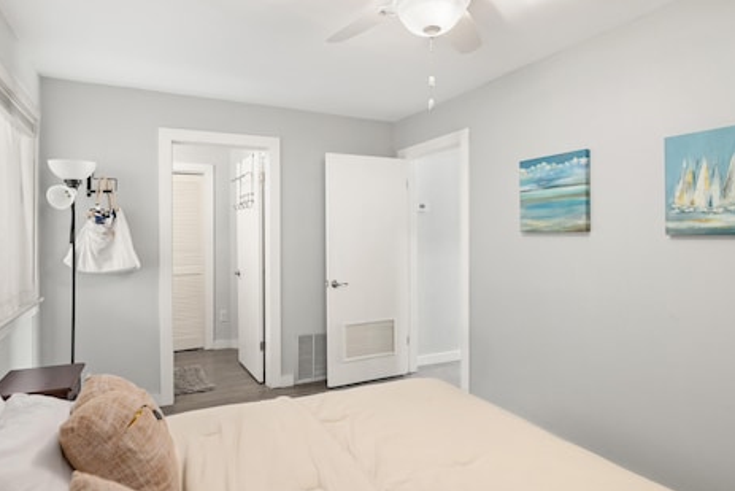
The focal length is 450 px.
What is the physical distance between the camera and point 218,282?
544cm

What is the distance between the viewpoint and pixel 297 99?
12.1 feet

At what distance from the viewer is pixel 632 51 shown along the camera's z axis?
2429mm

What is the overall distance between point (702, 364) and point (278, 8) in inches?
104

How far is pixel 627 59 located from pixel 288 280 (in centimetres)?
290

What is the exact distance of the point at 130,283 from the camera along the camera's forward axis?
3.34 m

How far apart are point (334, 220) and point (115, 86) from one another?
1989 millimetres

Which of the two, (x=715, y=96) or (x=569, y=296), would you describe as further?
(x=569, y=296)

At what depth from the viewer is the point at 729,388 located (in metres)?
2.06

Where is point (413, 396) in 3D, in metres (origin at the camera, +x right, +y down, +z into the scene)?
(0.22, 0.73, 2.16)

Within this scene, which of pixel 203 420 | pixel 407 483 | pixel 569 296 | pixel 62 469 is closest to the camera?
pixel 62 469

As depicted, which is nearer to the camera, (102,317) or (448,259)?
(102,317)

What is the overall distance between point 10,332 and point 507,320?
3121mm

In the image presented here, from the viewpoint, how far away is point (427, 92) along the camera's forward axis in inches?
142

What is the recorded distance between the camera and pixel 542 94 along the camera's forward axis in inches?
116

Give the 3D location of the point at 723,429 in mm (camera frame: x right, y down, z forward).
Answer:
(1593, 829, 2073)

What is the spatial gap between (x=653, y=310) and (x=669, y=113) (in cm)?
98

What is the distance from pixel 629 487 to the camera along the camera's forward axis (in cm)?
140

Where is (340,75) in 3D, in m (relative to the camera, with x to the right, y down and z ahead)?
(-0.20, -1.20, 3.18)

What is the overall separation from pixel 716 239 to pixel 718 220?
9cm

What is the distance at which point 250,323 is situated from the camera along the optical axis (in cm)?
432

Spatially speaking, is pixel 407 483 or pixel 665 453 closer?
pixel 407 483

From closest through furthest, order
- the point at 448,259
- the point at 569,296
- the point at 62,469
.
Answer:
1. the point at 62,469
2. the point at 569,296
3. the point at 448,259
